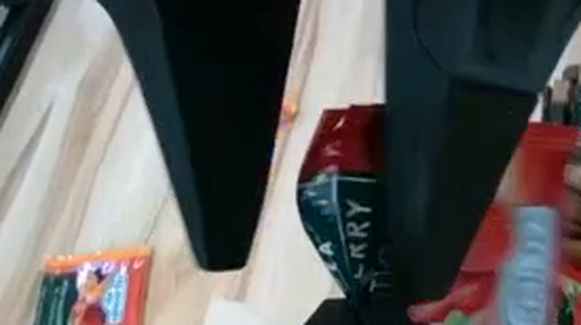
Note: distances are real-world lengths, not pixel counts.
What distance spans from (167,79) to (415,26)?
0.192ft

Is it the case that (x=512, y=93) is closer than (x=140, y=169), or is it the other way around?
(x=512, y=93)

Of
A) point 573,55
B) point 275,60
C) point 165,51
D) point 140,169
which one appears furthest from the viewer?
point 140,169

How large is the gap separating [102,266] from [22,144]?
141 millimetres

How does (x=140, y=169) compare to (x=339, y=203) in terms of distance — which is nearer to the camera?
(x=339, y=203)

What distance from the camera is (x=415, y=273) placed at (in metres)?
0.104

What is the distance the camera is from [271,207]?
40.7cm

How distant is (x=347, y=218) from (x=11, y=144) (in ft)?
1.500

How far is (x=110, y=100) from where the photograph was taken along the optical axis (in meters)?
0.499

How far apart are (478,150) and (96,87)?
0.444 meters

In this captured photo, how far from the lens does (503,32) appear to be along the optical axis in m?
0.103

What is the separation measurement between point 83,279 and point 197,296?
8.0cm

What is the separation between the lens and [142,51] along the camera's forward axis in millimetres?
141

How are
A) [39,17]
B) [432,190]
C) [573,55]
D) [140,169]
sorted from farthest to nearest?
[39,17] > [140,169] > [573,55] > [432,190]

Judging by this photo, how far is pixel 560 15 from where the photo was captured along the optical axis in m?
0.108

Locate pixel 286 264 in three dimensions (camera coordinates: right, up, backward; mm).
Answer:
(-2, -58, -384)

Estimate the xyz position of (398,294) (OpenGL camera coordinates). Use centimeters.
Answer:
(1.7, -2.1, -10.7)

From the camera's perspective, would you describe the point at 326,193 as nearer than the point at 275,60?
Yes

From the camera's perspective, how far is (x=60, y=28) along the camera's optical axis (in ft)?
1.834

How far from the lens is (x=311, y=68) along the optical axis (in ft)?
1.473

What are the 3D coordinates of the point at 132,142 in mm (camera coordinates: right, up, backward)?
(-108, 13, -470)

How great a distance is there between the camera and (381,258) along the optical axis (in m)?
0.108
